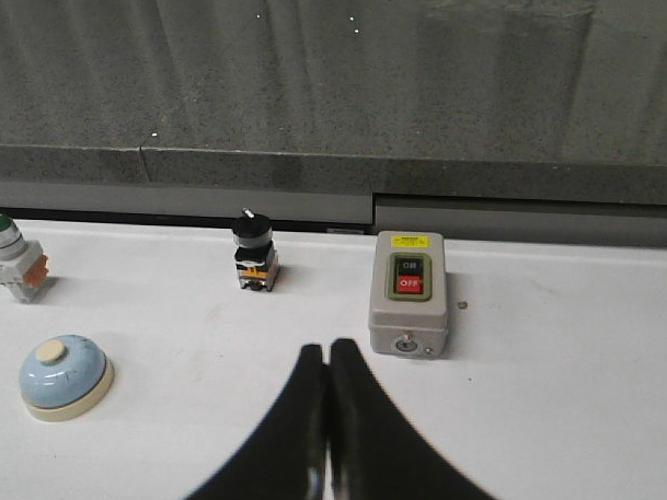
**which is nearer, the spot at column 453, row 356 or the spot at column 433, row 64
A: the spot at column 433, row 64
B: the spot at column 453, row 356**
B

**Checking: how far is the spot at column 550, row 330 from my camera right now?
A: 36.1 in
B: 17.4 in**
B

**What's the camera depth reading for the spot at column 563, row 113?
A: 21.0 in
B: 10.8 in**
A

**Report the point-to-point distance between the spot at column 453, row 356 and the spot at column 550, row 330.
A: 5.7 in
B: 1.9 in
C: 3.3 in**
C

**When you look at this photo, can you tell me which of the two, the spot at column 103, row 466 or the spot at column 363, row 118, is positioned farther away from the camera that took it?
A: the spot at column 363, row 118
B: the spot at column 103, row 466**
A

